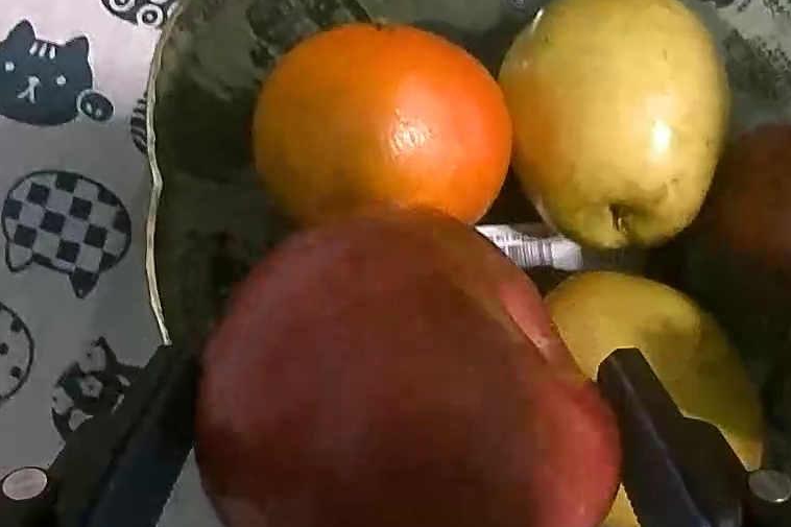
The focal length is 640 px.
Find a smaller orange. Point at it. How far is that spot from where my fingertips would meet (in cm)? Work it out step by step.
Where the fingertips would meet: at (393, 351), depth ≈ 13.1 cm
Smaller orange: at (367, 114), depth ≈ 14.0 cm
Ahead = object depth - fingertip depth = 14.0 - 13.1 = 0.9 cm
Right of the fingertips ≈ -0.6 cm
Down from the fingertips ≈ -5.0 cm
Distance = √(ahead² + right² + down²) = √(0.9² + (-0.6)² + (-5.0)²) = 5.1 cm
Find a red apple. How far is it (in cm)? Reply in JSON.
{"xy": [408, 448], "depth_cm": 8.1}
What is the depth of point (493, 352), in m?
0.086
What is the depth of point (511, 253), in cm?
19.3
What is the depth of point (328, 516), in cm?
8.2
